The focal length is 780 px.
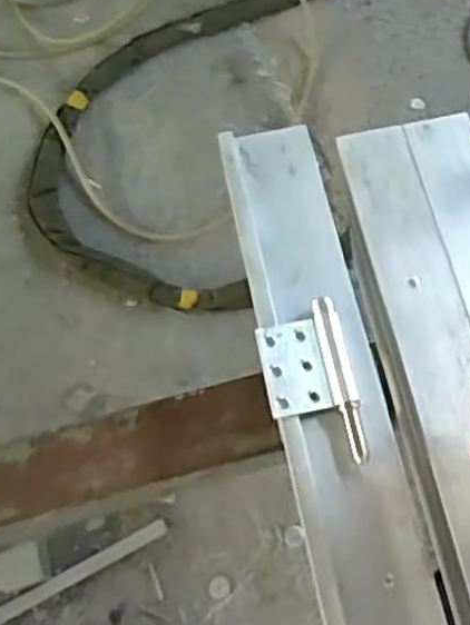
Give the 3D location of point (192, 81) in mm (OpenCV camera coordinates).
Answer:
(-84, -445, 1478)

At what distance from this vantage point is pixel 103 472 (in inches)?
30.94

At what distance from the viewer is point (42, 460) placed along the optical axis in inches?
31.16

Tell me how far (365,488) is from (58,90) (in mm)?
1080

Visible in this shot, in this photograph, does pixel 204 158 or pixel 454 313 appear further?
pixel 204 158

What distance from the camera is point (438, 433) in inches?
26.51

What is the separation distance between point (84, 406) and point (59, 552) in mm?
204

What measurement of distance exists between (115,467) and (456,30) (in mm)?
1140

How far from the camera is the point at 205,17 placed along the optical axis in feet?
4.854

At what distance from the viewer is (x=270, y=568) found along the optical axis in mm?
1183

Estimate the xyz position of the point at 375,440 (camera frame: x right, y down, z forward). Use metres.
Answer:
(0.117, 0.105, 0.661)

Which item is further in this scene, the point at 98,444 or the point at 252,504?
the point at 252,504

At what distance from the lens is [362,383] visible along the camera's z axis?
0.671 metres

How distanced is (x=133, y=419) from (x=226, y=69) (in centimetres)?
90.3

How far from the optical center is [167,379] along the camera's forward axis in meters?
1.274

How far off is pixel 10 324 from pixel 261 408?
0.682 metres

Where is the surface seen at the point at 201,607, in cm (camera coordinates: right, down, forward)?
(-4.2, 40.2, 116.7)

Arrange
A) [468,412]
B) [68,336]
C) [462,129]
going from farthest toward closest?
[68,336], [462,129], [468,412]

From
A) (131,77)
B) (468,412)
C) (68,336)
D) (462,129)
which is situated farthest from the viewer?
(131,77)

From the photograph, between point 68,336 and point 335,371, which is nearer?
point 335,371

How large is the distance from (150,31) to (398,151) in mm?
877

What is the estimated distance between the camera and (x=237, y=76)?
1.491 metres

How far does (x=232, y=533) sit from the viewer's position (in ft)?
3.940
